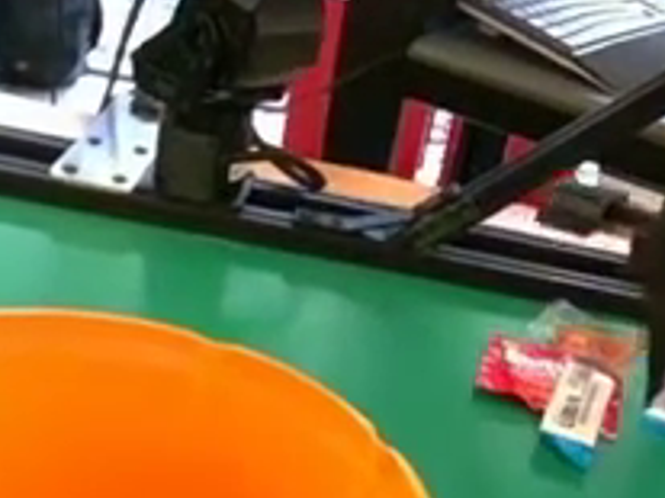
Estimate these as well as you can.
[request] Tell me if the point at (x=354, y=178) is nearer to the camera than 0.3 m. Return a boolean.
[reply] false
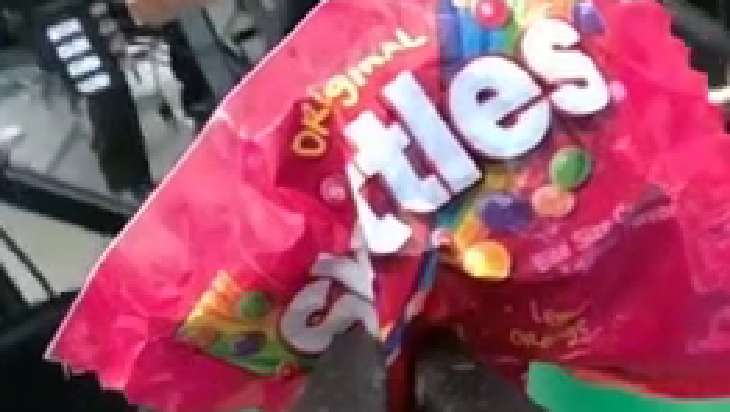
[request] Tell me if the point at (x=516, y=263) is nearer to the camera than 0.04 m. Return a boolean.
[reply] false
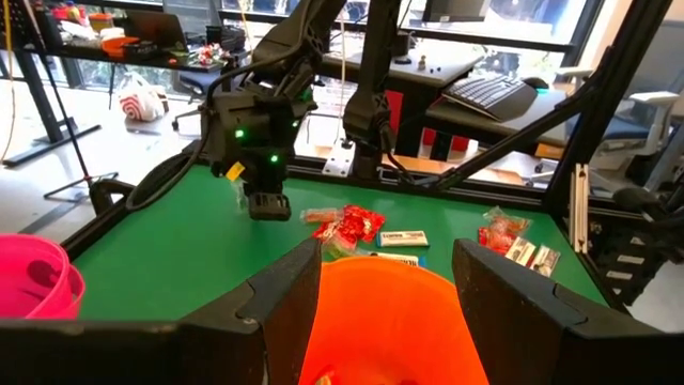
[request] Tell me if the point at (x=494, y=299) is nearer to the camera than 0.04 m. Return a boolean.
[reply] false
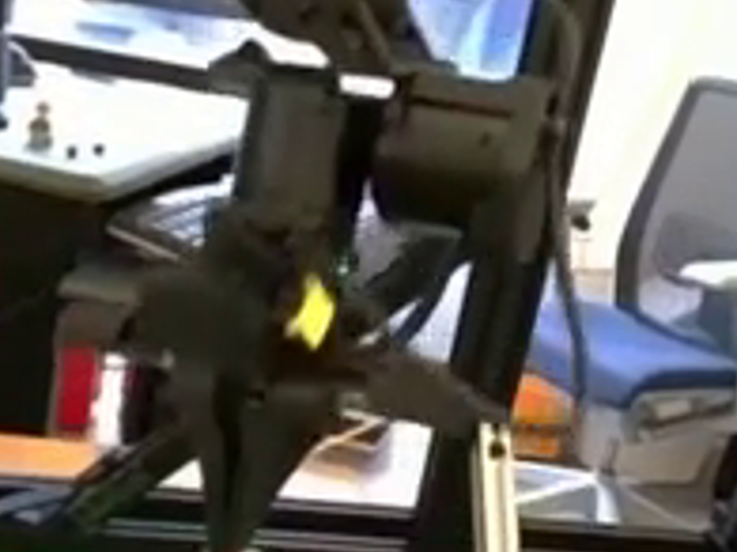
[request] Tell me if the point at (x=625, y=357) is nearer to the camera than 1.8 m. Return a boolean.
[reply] false
